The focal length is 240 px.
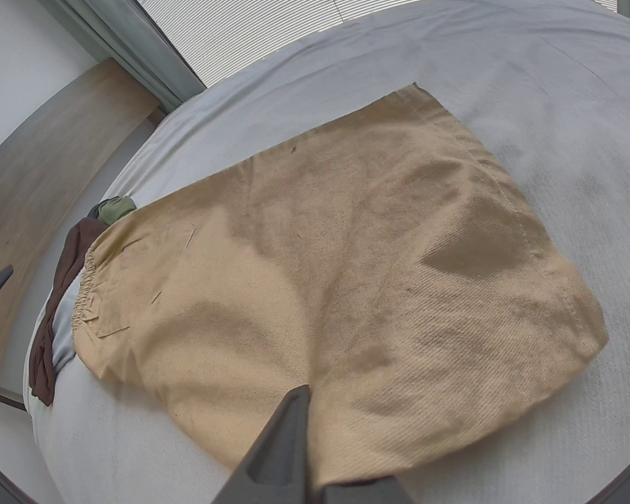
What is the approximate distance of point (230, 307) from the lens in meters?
0.142

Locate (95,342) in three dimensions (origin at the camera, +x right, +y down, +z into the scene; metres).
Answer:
(-0.219, 0.088, 0.181)

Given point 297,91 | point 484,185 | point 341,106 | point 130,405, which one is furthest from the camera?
point 297,91

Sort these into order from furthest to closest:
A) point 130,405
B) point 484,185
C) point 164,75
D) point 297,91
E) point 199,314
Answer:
point 164,75, point 297,91, point 130,405, point 199,314, point 484,185

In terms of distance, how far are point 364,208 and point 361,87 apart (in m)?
0.242

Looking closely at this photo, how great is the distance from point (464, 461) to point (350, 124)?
23.4 cm

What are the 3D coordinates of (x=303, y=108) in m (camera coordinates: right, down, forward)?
(-0.016, -0.201, 0.315)

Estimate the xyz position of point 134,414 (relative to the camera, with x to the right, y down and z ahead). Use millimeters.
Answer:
(-167, 148, 164)

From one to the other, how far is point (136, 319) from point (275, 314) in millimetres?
136

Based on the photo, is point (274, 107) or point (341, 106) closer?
point (341, 106)

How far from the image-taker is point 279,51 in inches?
31.47

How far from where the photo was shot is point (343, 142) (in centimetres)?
18.7

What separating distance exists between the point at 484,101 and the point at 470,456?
0.260 m

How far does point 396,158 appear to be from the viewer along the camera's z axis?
144 millimetres

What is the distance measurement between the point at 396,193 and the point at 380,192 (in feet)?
0.035

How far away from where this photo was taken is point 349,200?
15.1cm

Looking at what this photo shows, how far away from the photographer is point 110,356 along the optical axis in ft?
0.521

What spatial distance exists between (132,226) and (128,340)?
18.4 cm

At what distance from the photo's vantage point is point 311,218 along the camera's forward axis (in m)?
0.160

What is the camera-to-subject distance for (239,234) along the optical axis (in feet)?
0.619

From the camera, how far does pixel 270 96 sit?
41.6 centimetres

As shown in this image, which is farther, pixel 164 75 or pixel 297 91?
pixel 164 75

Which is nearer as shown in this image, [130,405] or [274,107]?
[130,405]
